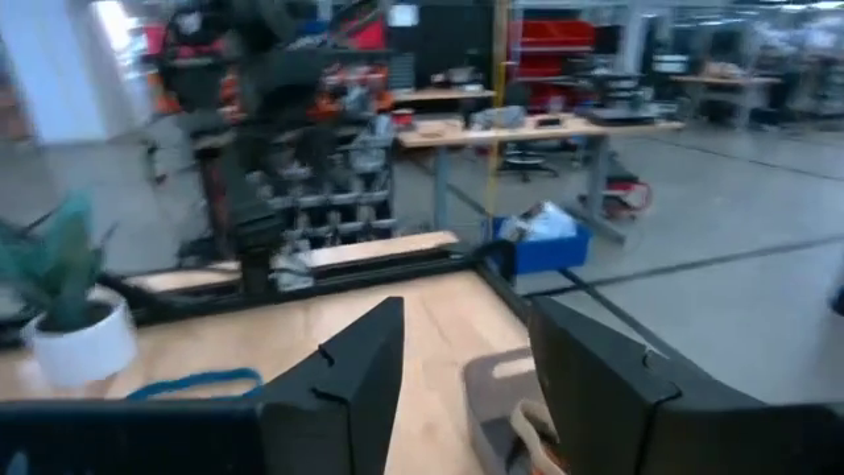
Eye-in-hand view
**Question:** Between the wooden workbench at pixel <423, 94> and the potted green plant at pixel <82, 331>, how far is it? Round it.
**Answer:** 444 centimeters

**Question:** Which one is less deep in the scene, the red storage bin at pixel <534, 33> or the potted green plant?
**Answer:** the potted green plant

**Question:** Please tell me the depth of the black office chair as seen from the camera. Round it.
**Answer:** 443 centimeters

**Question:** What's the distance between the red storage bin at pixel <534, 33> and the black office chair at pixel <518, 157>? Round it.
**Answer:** 151 centimeters

